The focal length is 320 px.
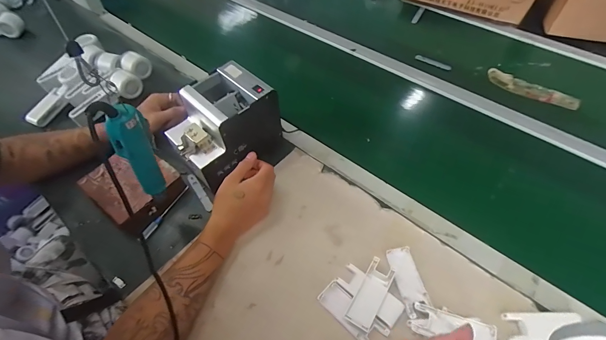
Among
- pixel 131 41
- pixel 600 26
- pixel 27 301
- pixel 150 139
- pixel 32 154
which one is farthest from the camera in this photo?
pixel 600 26

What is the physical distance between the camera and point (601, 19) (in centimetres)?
94.6

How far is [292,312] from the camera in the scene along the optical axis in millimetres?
477

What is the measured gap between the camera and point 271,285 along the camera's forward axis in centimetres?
50.3

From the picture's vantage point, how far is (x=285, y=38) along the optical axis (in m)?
1.32

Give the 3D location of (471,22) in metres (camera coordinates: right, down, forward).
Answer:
(0.506, -0.443, 0.958)

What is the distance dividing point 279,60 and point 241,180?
0.99 meters

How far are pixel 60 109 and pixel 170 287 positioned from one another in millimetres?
586

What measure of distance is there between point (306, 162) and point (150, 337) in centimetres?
38.3

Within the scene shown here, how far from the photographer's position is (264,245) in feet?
1.76

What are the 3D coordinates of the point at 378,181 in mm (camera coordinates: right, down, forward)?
(146, 22, 613)

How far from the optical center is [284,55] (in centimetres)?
137.6

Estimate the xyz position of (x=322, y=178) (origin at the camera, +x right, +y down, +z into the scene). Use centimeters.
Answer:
(3.7, 1.7, 61.6)

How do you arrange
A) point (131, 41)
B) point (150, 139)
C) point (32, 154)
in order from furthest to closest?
point (131, 41)
point (32, 154)
point (150, 139)

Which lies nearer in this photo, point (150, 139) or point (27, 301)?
point (150, 139)

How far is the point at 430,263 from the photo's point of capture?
0.51 m

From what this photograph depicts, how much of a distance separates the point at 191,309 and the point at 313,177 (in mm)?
305

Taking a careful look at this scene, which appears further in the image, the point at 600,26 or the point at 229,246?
the point at 600,26

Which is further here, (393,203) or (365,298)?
(393,203)

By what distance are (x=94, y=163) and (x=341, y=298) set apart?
0.54 metres

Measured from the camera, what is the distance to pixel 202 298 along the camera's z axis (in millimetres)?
468

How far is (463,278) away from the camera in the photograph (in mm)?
502

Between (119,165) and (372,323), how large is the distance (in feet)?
1.72
